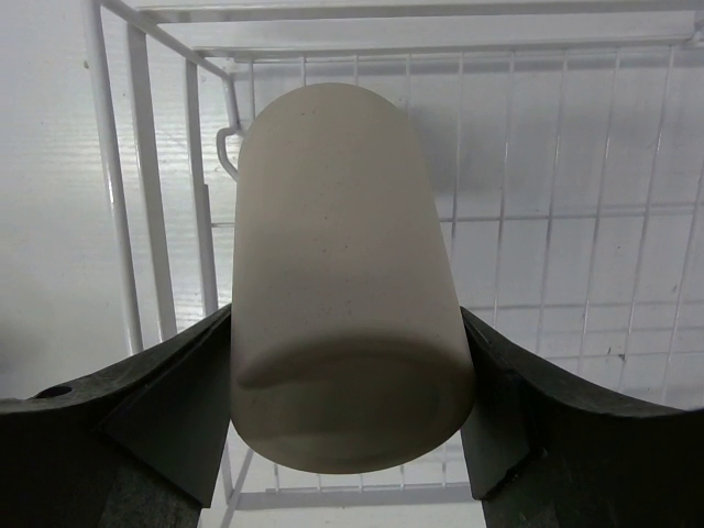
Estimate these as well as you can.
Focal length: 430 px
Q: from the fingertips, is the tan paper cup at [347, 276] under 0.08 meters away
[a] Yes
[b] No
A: a
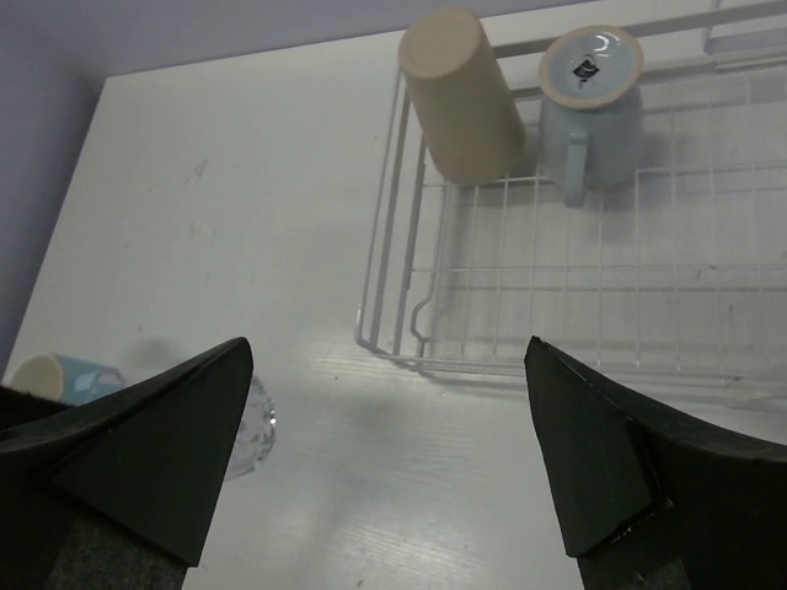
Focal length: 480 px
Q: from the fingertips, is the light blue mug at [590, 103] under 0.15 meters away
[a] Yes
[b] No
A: b
